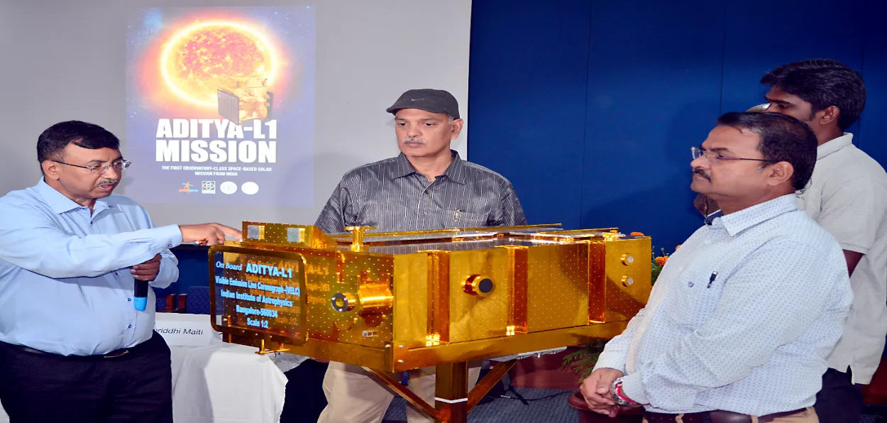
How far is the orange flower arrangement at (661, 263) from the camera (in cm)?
452.0
